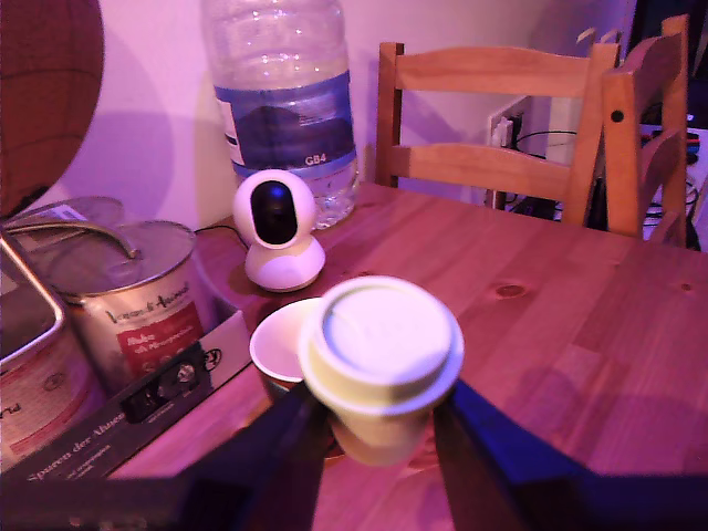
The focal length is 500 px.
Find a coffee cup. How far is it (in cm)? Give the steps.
Pixel: (379, 343)
Endpoints: (333, 432), (417, 287)
Span in the image = sqrt((417 - 333)**2 + (432 - 287)**2) = 168 px
Actual span ~ 3.9 cm
Distance = focal length * actual span / span in the image = 500 * 3.9 / 168 = 11.6 cm
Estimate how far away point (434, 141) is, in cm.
103.4
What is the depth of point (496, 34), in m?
1.074
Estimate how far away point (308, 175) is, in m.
0.561
